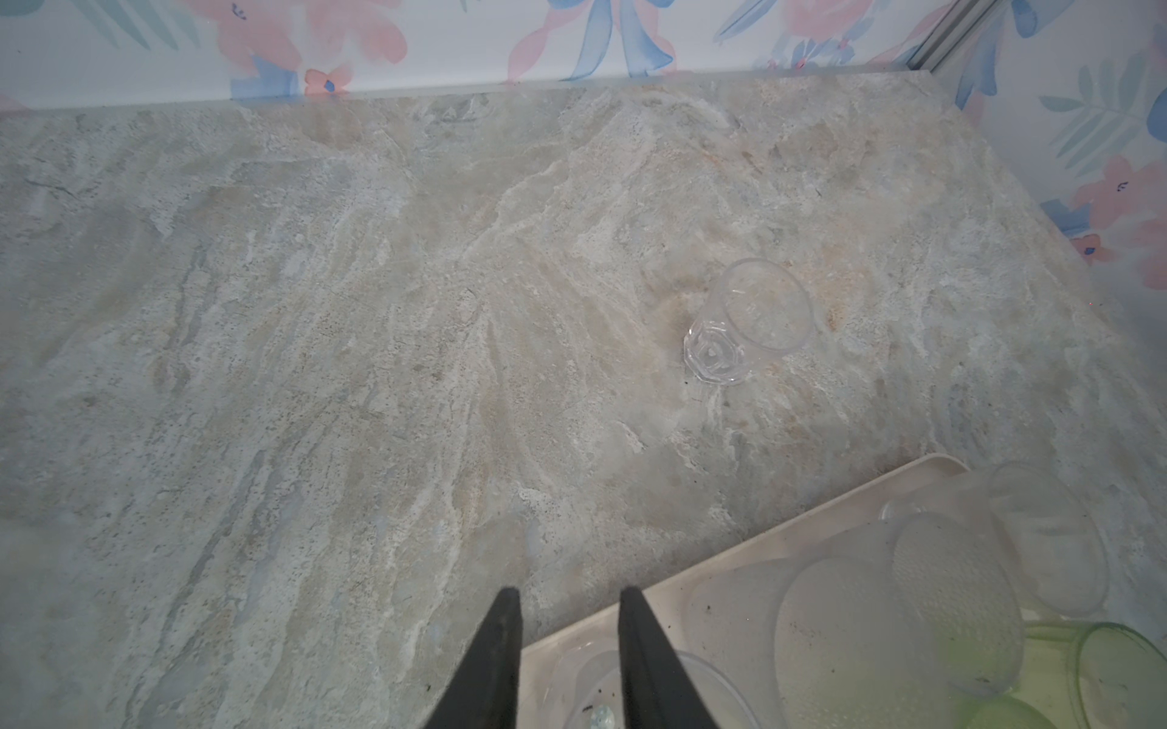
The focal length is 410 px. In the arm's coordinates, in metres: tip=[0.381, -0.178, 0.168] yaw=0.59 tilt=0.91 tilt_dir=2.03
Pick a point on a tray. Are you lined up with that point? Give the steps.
Tray: pixel (853, 509)
Going straight down, the gripper lands at: (523, 590)
Offset right in the picture ≈ 0.232 m
Offset up in the picture ≈ 0.047 m
Picture right, in the arm's axes = (cos(yaw), sin(yaw)) = (cos(0.59), sin(0.59)) = (0.831, 0.556)
Picture up, in the arm's axes = (-sin(yaw), cos(yaw)) = (-0.556, 0.831)
Move = offset right × picture right + offset up × picture up = 0.232 × (0.831, 0.556) + 0.047 × (-0.556, 0.831) = (0.167, 0.168) m
New position = tip + move = (0.381, -0.178) + (0.167, 0.168) = (0.548, -0.010) m
Distance to move = √(0.167² + 0.168²) = 0.237 m
Lined up (within 0.02 m)? 0.237 ≥ 0.02, so no
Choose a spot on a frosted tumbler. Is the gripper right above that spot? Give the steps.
Frosted tumbler: pixel (755, 322)
Going straight down, the gripper lands at: (523, 590)
Offset right in the picture ≈ 0.182 m
Offset up in the picture ≈ 0.184 m
Picture right, in the arm's axes = (cos(yaw), sin(yaw)) = (cos(0.59), sin(0.59)) = (0.831, 0.556)
Picture up, in the arm's axes = (-sin(yaw), cos(yaw)) = (-0.556, 0.831)
Move = offset right × picture right + offset up × picture up = 0.182 × (0.831, 0.556) + 0.184 × (-0.556, 0.831) = (0.049, 0.254) m
New position = tip + move = (0.381, -0.178) + (0.049, 0.254) = (0.430, 0.076) m
Distance to move = √(0.049² + 0.254²) = 0.259 m
Lined up (within 0.02 m)? 0.259 ≥ 0.02, so no
